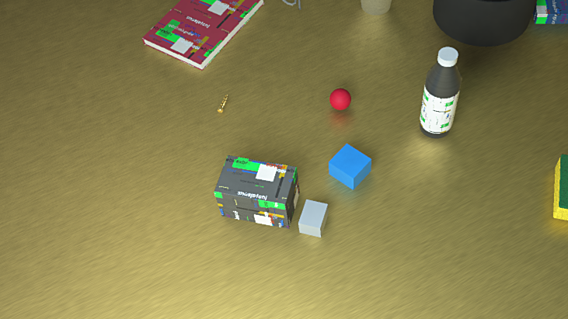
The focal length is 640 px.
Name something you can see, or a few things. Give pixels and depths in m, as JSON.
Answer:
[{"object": "ball", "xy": [340, 98], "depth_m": 1.147}, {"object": "book", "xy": [203, 22], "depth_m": 1.314}, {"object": "box", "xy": [257, 191], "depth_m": 1.000}]

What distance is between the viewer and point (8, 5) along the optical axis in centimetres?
141.9

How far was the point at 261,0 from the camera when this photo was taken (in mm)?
1345

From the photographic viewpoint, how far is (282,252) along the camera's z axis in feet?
3.360

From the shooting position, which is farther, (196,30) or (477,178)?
(196,30)

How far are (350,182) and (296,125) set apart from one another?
0.167m

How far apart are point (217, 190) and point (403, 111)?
15.13 inches

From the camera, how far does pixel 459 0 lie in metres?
1.171

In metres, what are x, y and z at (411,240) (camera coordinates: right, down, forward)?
(0.203, 0.130, 1.016)

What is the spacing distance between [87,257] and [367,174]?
0.483 meters

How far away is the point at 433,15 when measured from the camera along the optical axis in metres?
1.287

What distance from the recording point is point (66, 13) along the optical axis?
4.557 feet

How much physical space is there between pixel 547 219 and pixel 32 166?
2.923 feet

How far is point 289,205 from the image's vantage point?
1.015m

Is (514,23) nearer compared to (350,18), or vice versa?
(514,23)

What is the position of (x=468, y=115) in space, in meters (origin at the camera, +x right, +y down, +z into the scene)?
(0.334, -0.080, 1.146)

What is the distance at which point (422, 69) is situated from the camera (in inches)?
47.91
